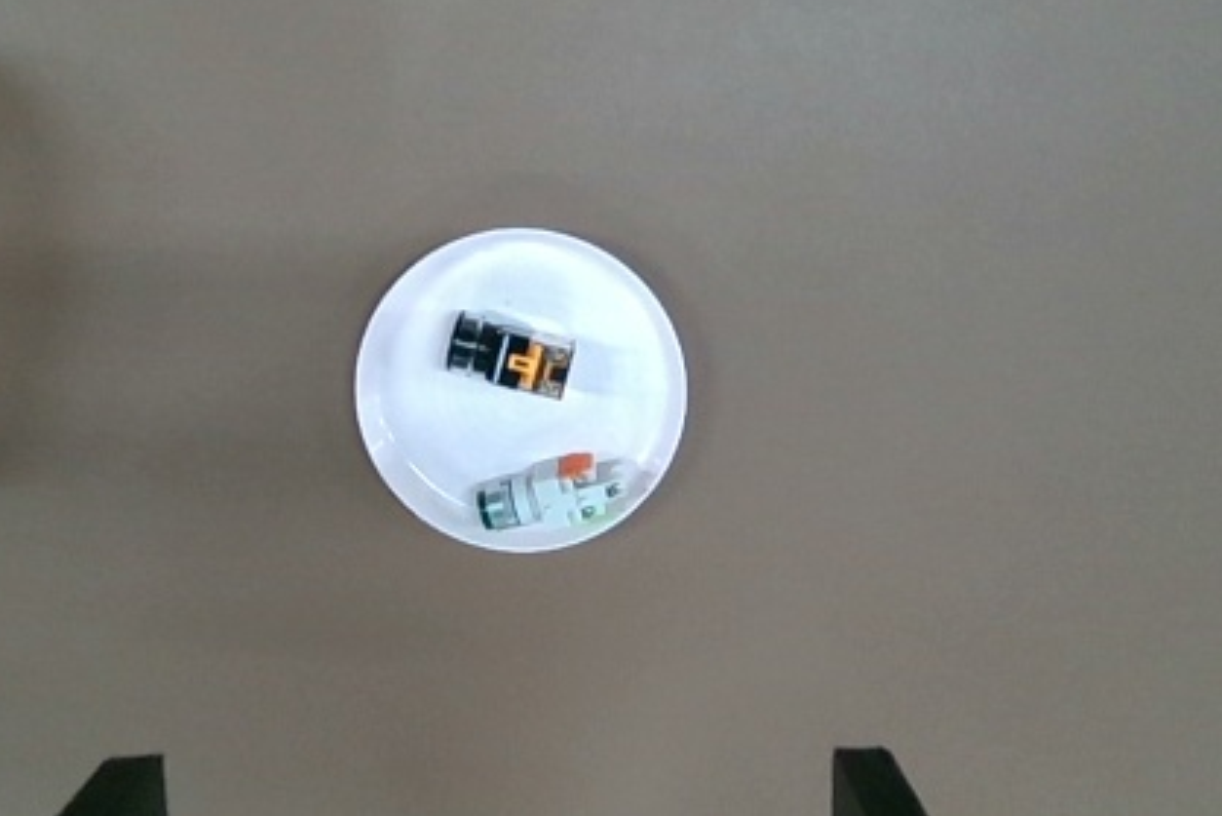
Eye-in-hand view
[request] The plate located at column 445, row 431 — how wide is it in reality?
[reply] 185mm.
